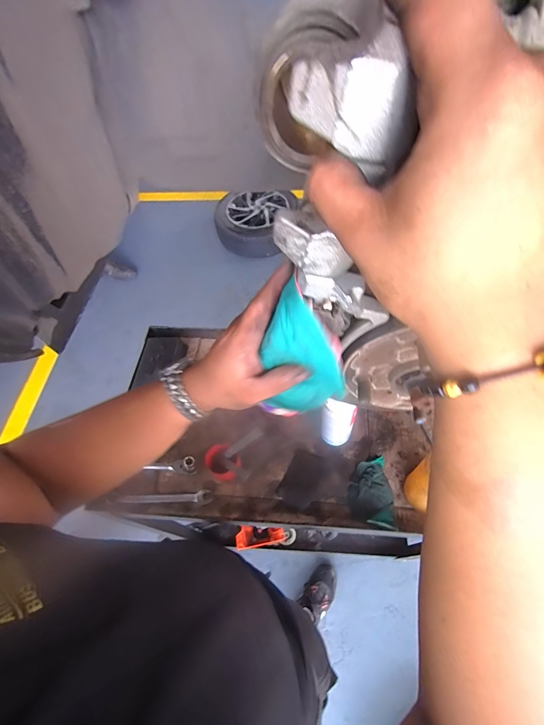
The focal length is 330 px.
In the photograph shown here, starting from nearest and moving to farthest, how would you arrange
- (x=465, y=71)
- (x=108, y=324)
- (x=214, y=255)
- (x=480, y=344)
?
(x=465, y=71)
(x=480, y=344)
(x=108, y=324)
(x=214, y=255)

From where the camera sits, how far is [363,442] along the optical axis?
0.679 metres

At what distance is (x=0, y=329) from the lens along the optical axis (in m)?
0.295

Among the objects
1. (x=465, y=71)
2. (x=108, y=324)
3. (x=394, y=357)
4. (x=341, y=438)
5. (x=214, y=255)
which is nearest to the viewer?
(x=465, y=71)

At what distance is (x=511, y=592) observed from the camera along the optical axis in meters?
0.119

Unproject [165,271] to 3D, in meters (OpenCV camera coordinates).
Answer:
(-0.718, -0.589, 2.380)

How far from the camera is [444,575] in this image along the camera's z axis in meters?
0.143

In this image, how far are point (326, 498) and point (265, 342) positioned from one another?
17.37 inches

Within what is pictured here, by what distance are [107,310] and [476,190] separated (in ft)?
7.321

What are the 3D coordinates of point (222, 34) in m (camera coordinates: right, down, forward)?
(-0.049, -0.335, 0.390)

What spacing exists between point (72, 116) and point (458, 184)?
0.403 m

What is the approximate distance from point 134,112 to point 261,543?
1.264 metres

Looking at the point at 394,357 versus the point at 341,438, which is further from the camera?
the point at 341,438

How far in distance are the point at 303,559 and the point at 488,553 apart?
130.8 cm

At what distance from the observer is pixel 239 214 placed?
2.317 metres

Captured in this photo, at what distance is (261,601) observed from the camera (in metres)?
0.392

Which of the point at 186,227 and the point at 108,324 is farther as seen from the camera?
the point at 186,227

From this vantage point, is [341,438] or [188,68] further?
[341,438]

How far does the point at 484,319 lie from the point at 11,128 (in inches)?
16.04

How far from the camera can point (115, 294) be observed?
2171 millimetres

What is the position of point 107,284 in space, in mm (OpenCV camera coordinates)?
(-1044, -465, 2232)

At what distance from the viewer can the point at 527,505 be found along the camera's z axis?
11.7 centimetres

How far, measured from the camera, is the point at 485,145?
101 mm
